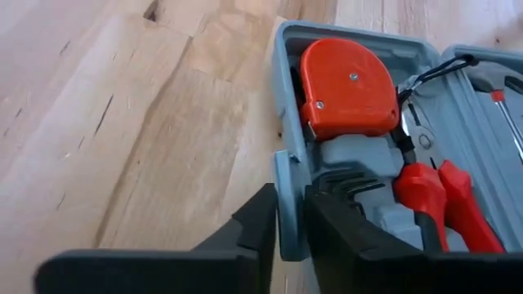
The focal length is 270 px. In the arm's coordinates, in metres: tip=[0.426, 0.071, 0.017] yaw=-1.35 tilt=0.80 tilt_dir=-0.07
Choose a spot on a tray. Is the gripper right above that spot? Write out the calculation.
Tray: at (359, 153)
Where the gripper would land: (288, 195)
Gap right in the image ≈ 0.042 m
Gap up in the image ≈ 0.026 m
Image right, in the arm's axes = (cos(yaw), sin(yaw)) = (cos(-1.35), sin(-1.35)) = (0.219, -0.976)
Image up, in the arm's axes = (-sin(yaw), cos(yaw)) = (0.976, 0.219)
Move = gap right × image right + gap up × image up = 0.042 × (0.219, -0.976) + 0.026 × (0.976, 0.219) = (0.035, -0.035) m
New position = tip + move = (0.426, 0.071) + (0.035, -0.035) = (0.461, 0.036) m
Length of the move = √(0.035² + (-0.035)²) = 0.049 m
Lined up (within 0.02 m)? 0.049 ≥ 0.02, so no
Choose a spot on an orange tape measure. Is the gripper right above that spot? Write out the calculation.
Orange tape measure: at (347, 86)
Where the gripper would land: (288, 195)
Gap right in the image ≈ 0.035 m
Gap up in the image ≈ 0.059 m
Image right, in the arm's axes = (cos(yaw), sin(yaw)) = (cos(-1.35), sin(-1.35)) = (0.219, -0.976)
Image up, in the arm's axes = (-sin(yaw), cos(yaw)) = (0.976, 0.219)
Move = gap right × image right + gap up × image up = 0.035 × (0.219, -0.976) + 0.059 × (0.976, 0.219) = (0.065, -0.021) m
New position = tip + move = (0.426, 0.071) + (0.065, -0.021) = (0.491, 0.050) m
Length of the move = √(0.065² + (-0.021)²) = 0.068 m
Lined up (within 0.02 m)? 0.068 ≥ 0.02, so no
